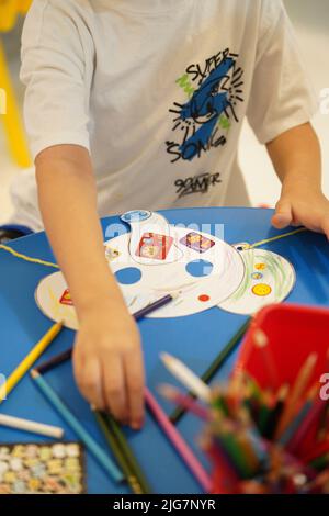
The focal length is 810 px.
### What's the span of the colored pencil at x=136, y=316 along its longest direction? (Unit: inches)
roughly 6.7 inches

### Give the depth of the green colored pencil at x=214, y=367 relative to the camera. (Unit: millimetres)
roughly 835 millimetres

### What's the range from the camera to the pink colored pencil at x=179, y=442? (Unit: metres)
roughly 0.768 metres

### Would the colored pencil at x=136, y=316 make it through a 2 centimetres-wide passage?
yes

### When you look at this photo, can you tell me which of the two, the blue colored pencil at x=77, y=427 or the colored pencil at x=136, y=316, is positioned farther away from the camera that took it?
the colored pencil

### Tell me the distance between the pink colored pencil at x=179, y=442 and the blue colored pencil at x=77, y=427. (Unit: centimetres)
roughly 10.0 centimetres

